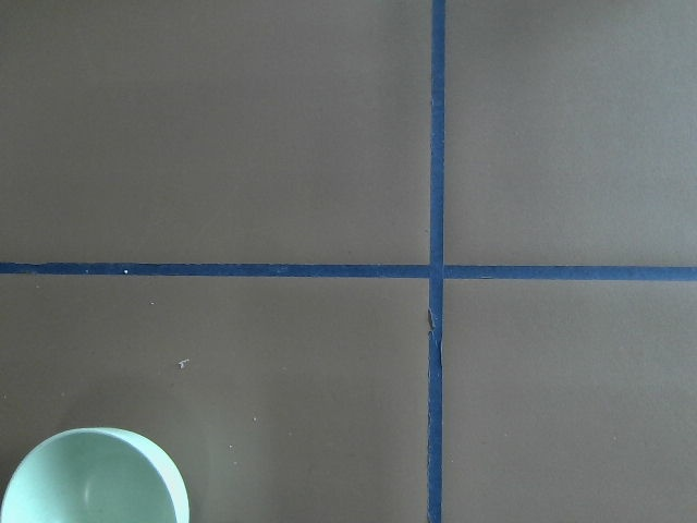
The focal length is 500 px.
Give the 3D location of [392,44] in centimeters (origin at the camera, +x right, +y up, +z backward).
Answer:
(3.4, 17.1, -39.8)

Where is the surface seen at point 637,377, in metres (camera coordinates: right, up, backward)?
(0.204, -0.084, -0.357)

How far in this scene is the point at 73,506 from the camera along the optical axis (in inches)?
15.26

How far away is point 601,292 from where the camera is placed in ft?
1.194

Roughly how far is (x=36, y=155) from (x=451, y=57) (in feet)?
1.178

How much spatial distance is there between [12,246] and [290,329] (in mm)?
255

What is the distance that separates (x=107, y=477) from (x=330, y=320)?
0.213 m

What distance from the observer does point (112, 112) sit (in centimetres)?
42.8

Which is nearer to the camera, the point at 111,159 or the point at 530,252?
the point at 530,252

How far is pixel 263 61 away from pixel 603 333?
337 mm

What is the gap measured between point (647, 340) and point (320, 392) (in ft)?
0.788

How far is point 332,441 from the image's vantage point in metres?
0.383

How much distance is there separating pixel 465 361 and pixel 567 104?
207mm

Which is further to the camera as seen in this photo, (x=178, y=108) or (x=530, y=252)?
(x=178, y=108)

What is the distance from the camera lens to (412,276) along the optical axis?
384 millimetres

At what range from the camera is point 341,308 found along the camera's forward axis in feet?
1.277

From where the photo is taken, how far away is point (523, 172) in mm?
378

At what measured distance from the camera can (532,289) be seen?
37.1 centimetres

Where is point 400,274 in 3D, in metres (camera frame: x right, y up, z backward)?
(0.038, -0.011, -0.385)

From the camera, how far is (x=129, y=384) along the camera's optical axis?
409mm

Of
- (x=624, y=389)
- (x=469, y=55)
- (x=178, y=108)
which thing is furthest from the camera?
(x=178, y=108)

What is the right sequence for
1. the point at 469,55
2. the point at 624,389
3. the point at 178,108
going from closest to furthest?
1. the point at 624,389
2. the point at 469,55
3. the point at 178,108
